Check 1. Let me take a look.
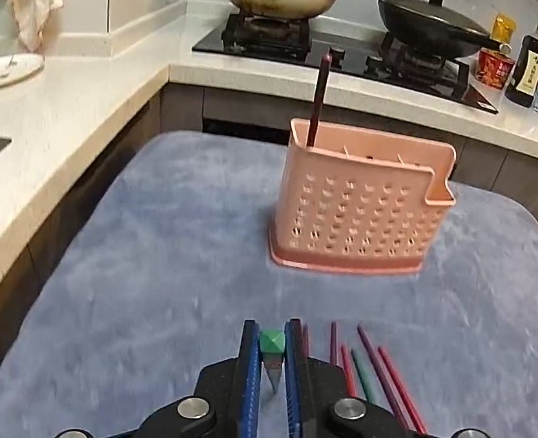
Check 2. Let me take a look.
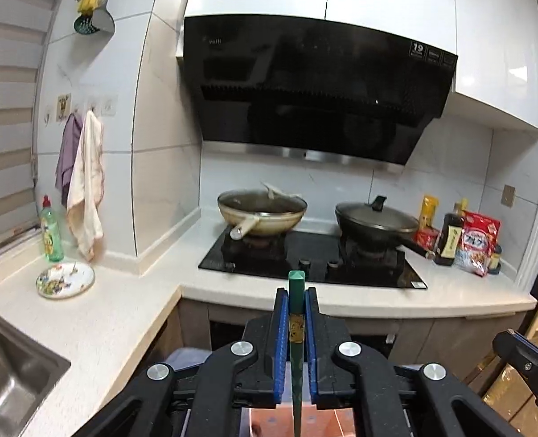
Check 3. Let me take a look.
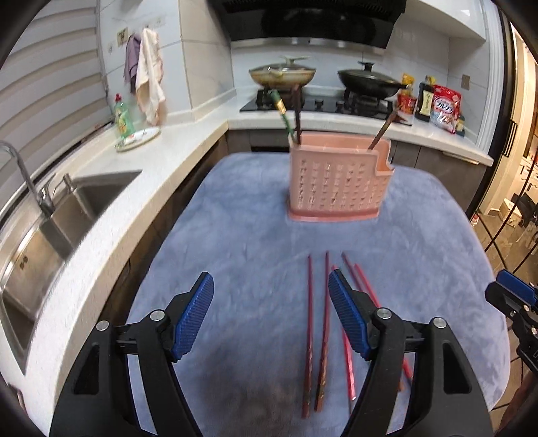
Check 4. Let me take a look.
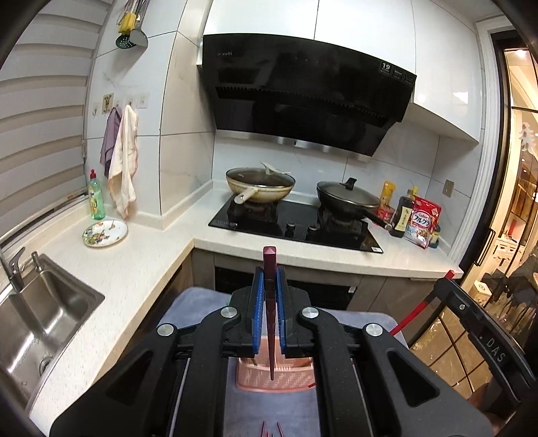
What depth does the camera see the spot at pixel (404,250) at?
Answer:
86.0 cm
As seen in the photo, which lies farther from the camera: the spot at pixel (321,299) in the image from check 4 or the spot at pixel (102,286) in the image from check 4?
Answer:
the spot at pixel (321,299) in the image from check 4
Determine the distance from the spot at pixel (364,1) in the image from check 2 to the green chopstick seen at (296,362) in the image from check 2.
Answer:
95.3 cm
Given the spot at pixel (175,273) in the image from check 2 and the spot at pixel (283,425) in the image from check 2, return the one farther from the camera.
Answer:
the spot at pixel (175,273) in the image from check 2
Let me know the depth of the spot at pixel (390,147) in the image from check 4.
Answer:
106.7 cm
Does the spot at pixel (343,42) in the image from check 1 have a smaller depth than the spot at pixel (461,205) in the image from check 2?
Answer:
no
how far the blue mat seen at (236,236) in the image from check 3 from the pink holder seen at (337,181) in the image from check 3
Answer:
19.3 cm
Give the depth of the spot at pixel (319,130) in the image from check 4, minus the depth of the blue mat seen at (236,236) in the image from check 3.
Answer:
62.0 cm
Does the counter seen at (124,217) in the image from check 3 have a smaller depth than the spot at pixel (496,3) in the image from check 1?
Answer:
yes
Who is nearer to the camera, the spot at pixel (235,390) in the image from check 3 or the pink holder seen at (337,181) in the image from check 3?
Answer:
the spot at pixel (235,390) in the image from check 3
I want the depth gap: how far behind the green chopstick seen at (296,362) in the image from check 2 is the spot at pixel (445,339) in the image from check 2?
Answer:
62.6 cm
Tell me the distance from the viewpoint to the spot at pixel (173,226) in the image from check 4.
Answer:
76.8 cm
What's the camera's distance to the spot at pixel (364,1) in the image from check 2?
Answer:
62.4 cm
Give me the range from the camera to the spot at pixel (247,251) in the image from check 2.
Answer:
97.4 cm
